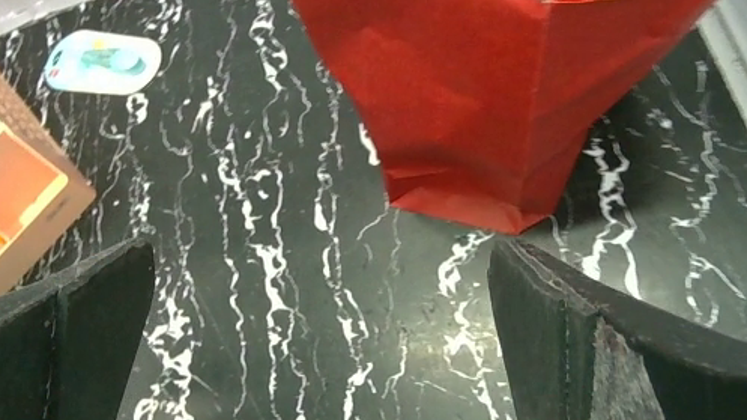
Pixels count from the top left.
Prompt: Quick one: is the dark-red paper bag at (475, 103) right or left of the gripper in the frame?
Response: right

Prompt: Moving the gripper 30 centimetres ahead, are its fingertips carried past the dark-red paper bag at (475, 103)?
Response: yep

